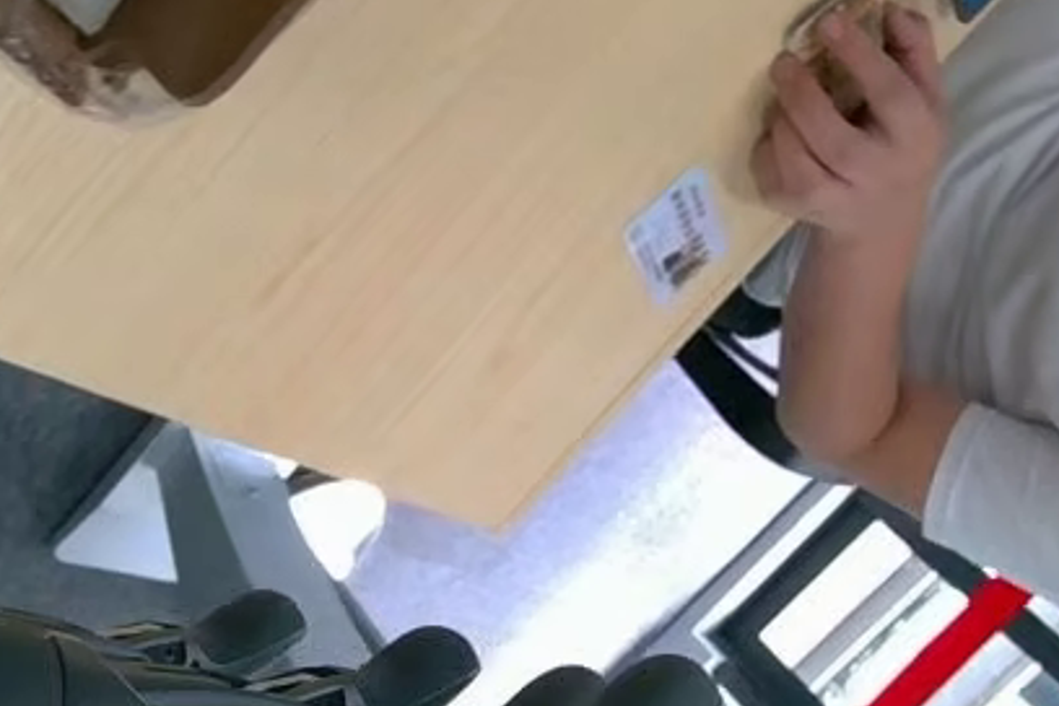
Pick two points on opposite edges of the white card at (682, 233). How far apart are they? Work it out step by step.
Real size ≈ 5.3 cm
Edge pixels: (640, 272), (713, 205)
Size in pixels = √((713 - 640)² + (272 - 205)²) = 99 px
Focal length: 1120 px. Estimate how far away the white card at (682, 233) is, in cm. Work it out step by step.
Depth = focal length · real size / size in pixels = 1120 · 5.3 / 99 = 60.0 cm
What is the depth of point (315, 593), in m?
1.558
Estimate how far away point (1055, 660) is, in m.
3.400
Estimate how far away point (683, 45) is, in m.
0.495
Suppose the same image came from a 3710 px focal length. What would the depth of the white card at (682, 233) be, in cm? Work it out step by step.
Depth = focal length · real size / size in pixels = 3710 · 5.3 / 99 = 198.6 cm
